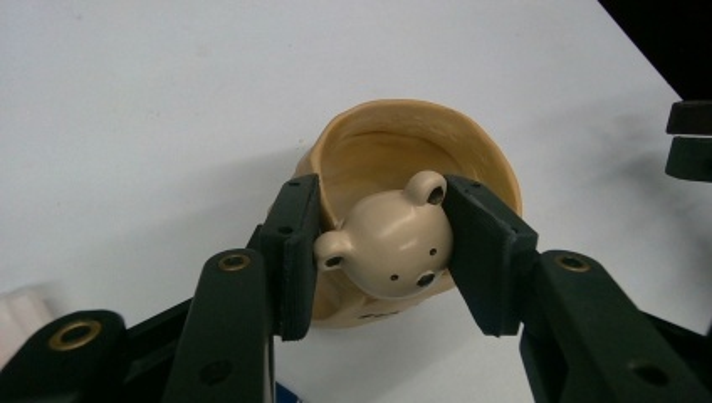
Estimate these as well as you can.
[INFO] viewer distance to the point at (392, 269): 2.9 inches
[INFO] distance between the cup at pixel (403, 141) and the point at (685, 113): 9.9 inches
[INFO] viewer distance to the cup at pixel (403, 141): 5.8 inches
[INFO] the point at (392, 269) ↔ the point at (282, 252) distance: 0.9 inches
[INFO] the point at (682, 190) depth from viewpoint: 11.9 inches
